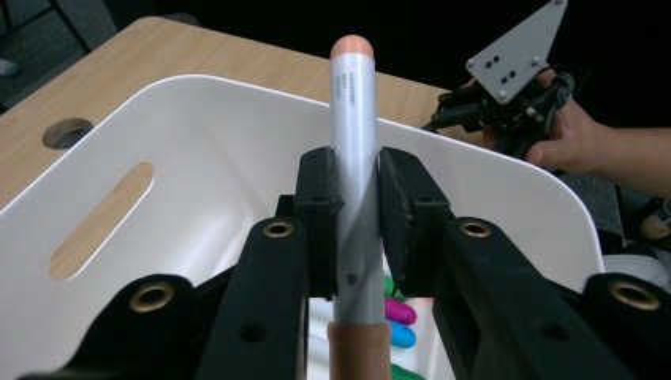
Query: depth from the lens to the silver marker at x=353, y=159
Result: Around 11.1cm.
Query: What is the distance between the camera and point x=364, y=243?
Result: It's roughly 10.4cm from the lens.
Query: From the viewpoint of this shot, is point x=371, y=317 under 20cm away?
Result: yes
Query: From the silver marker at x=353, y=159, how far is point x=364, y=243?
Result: The distance is about 2.7cm.
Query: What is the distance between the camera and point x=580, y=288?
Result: I'd estimate 15.8cm.
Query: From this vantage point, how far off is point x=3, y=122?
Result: About 37.9cm from the camera.
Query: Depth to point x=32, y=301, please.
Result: 16.8cm or so.
